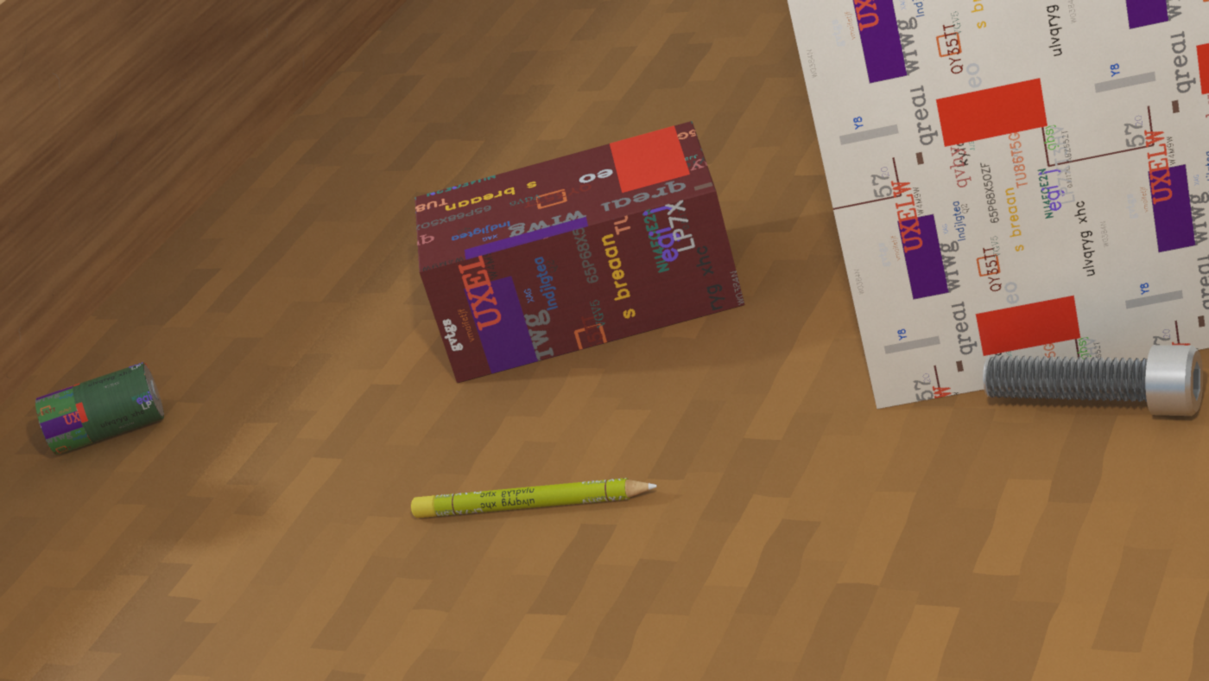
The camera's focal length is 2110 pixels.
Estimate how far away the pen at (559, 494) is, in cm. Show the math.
True size ≈ 12.0 cm
Endpoints: (411, 508), (656, 485)
Apparent size = √((656 − 411)² + (508 − 485)²) = 246 px
Depth = focal length × true size ÷ apparent size = 2110 × 12.0 ÷ 246 = 102.9 cm
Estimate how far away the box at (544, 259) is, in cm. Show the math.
True size ≈ 15.7 cm
Endpoints: (426, 292), (721, 212)
Apparent size = √((721 − 426)² + (292 − 212)²) = 306 px
Depth = focal length × true size ÷ apparent size = 2110 × 15.7 ÷ 306 = 108.3 cm
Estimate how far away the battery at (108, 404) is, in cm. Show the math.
True size ≈ 6.4 cm
Endpoints: (42, 427), (157, 389)
Apparent size = √((157 − 42)² + (427 − 389)²) = 121 px
Depth = focal length × true size ÷ apparent size = 2110 × 6.4 ÷ 121 = 111.6 cm
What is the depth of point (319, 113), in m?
1.464
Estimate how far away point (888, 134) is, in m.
0.918
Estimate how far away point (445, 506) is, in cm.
100.2
